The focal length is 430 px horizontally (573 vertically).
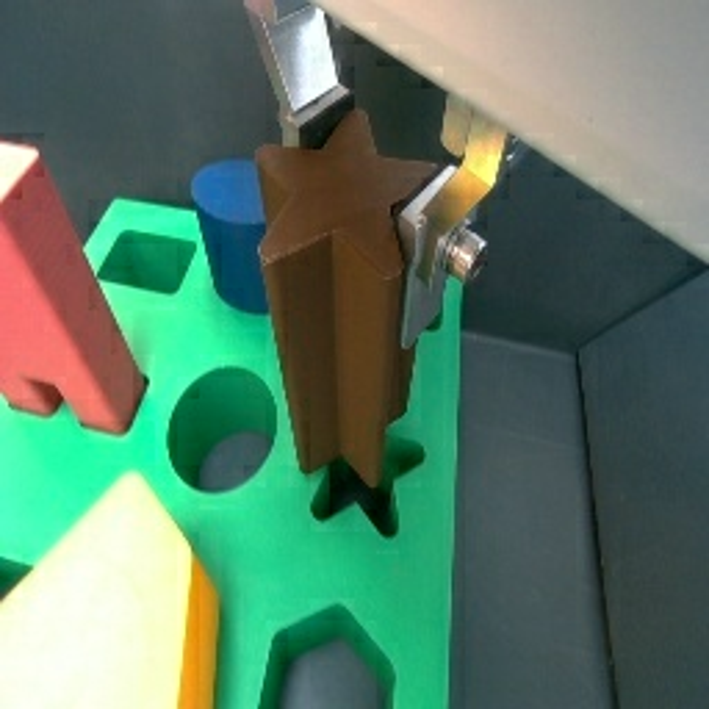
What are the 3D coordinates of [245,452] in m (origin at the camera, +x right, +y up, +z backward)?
(-0.060, -0.044, -0.254)

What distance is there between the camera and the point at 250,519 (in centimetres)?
18.8

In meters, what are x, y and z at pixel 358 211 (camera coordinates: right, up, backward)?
(0.003, 0.029, -0.118)

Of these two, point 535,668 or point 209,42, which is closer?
point 535,668

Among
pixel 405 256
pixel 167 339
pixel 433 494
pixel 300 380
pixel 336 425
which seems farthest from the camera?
pixel 167 339

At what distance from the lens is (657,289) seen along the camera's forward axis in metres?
0.26

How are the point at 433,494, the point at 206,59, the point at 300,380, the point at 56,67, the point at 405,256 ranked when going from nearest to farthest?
the point at 405,256
the point at 300,380
the point at 433,494
the point at 206,59
the point at 56,67

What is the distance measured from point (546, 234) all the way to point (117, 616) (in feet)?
0.84

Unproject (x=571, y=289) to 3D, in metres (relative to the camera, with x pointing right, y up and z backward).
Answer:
(0.143, 0.031, -0.273)

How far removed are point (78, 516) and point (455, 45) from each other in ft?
0.66

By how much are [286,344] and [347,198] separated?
1.47 inches

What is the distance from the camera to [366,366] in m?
0.13

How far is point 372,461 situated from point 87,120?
0.894 ft

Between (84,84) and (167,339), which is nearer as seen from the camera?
(167,339)

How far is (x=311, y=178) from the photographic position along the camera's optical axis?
0.13 meters

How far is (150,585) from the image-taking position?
0.13 m

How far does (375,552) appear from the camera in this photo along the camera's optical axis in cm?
18.3

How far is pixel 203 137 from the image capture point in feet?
0.93

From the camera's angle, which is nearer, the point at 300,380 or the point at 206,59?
the point at 300,380

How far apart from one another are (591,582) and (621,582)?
0.051 feet

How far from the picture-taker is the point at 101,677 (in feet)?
0.38

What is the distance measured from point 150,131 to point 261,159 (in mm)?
192

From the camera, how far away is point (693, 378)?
22.7 cm
